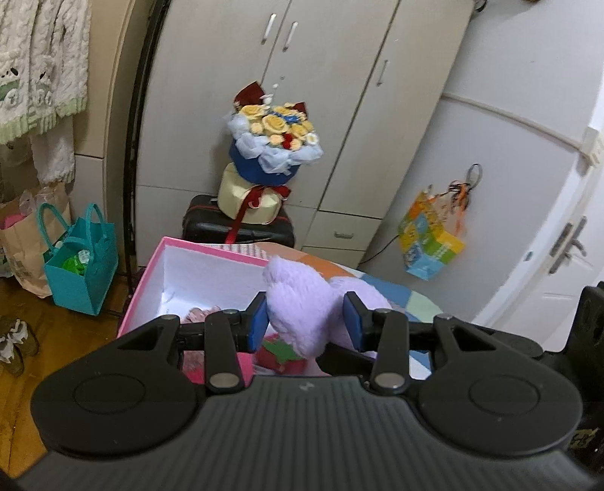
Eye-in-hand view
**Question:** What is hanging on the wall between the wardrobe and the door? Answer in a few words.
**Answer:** A colourful bag

**Question:** Distance of the colourful bag at (430, 234) from camera < 100 centimetres? Format: JSON
**Answer:** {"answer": true}

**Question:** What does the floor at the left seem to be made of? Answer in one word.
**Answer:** Wood

**Question:** What distance separates the lilac plush toy at (302, 302) from the camera in cm? Format: JSON
**Answer:** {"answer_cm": 14.5}

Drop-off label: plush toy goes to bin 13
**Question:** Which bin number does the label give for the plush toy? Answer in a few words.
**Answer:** Bin 13

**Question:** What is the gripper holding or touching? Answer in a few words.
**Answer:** A fluffy lilac plush item

